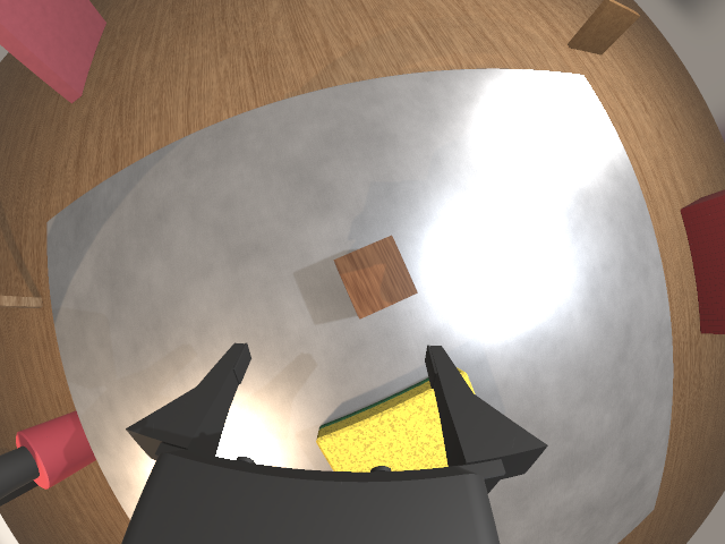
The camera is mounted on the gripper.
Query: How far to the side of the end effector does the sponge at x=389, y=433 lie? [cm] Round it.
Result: Right by 3cm
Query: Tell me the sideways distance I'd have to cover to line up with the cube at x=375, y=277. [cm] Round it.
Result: Right by 2cm
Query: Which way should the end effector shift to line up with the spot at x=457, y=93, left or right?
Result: Right
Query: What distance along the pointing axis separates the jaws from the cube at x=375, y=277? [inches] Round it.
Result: 2in
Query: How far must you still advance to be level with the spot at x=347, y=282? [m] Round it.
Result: 0.05m
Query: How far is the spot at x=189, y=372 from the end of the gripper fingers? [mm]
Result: 151mm
